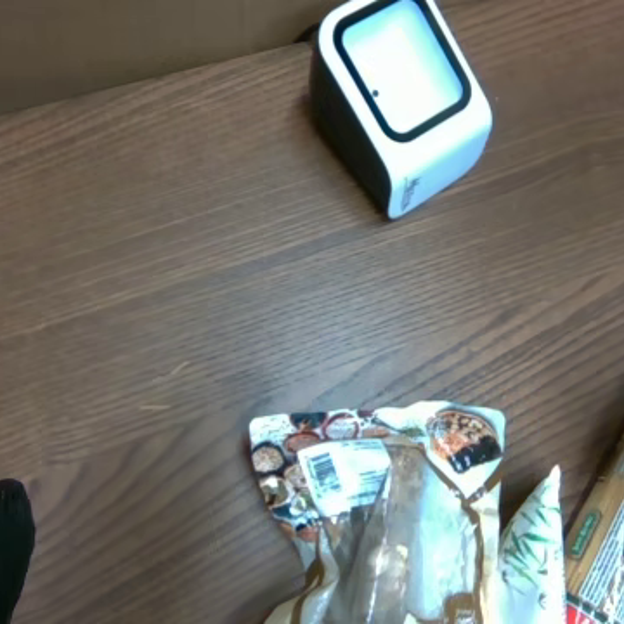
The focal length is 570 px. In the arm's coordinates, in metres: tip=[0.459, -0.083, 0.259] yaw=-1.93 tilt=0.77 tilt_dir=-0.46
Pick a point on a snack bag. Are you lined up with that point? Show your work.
Snack bag: at (378, 479)
Where the gripper would land if lowered straight down: (274, 500)
Offset right in the image: about 0.056 m
Offset up in the image: about 0.013 m
Image right, in the arm's axes = (cos(yaw), sin(yaw)) = (cos(-1.93), sin(-1.93)) = (-0.352, -0.936)
Image up, in the arm's axes = (-sin(yaw), cos(yaw)) = (0.936, -0.352)
Move = offset right * image right + offset up * image up = 0.056 * (-0.352, -0.936) + 0.013 * (0.936, -0.352) = (-0.008, -0.057) m
New position = tip + move = (0.459, -0.083) + (-0.008, -0.057) = (0.451, -0.140) m
Distance to move = sqrt((-0.008)^2 + (-0.057)^2) = 0.058 m
Lined up (within 0.02 m)? 0.058 >= 0.02, so no
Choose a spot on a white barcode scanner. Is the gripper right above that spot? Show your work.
White barcode scanner: at (401, 111)
Where the gripper would land if lowered straight down: (274, 500)
Offset right in the image: about 0.068 m
Offset up in the image: about 0.233 m
Image right, in the arm's axes = (cos(yaw), sin(yaw)) = (cos(-1.93), sin(-1.93)) = (-0.352, -0.936)
Image up, in the arm's axes = (-sin(yaw), cos(yaw)) = (0.936, -0.352)
Move = offset right * image right + offset up * image up = 0.068 * (-0.352, -0.936) + 0.233 * (0.936, -0.352) = (0.194, -0.146) m
New position = tip + move = (0.459, -0.083) + (0.194, -0.146) = (0.653, -0.229) m
Distance to move = sqrt(0.194^2 + (-0.146)^2) = 0.243 m
Lined up (within 0.02 m)? 0.243 >= 0.02, so no
